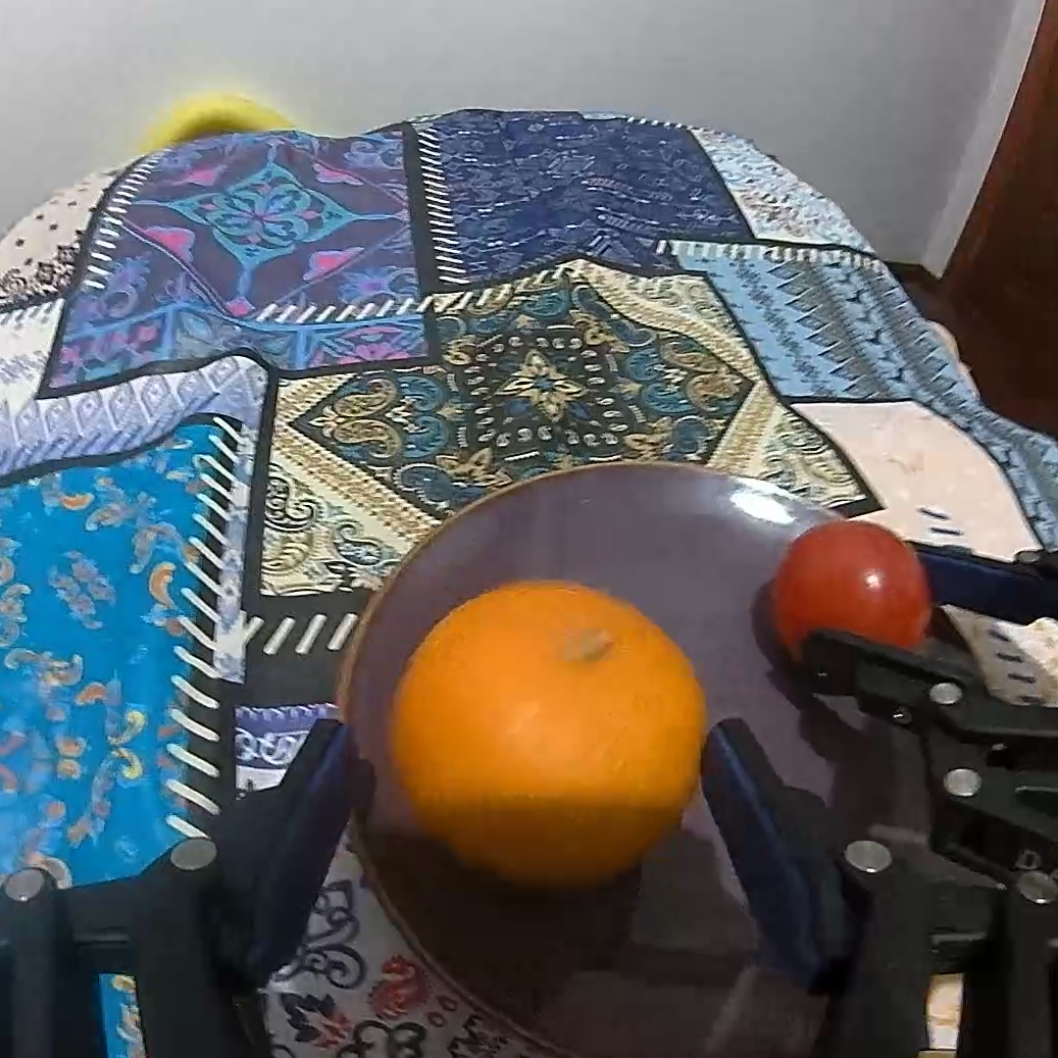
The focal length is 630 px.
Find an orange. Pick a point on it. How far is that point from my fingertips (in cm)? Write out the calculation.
Where the fingertips would meet: at (532, 731), depth ≈ 13.1 cm
Orange: at (545, 713), depth ≈ 10.2 cm
Ahead = object depth − fingertip depth = 10.2 − 13.1 = -2.9 cm
Right of the fingertips ≈ 0.2 cm
Down from the fingertips ≈ -1.1 cm
Straight-line distance = √(ahead² + right² + down²) = √((-2.9)² + 0.2² + (-1.1)²) = 3.1 cm
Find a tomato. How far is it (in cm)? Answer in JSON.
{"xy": [846, 575], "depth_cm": 15.7}
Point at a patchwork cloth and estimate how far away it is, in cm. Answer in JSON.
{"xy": [143, 473], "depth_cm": 20.2}
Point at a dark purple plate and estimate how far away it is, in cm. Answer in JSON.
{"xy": [642, 975], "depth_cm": 12.0}
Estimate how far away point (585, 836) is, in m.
0.096
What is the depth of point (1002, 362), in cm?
147.4
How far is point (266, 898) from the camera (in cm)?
6.7
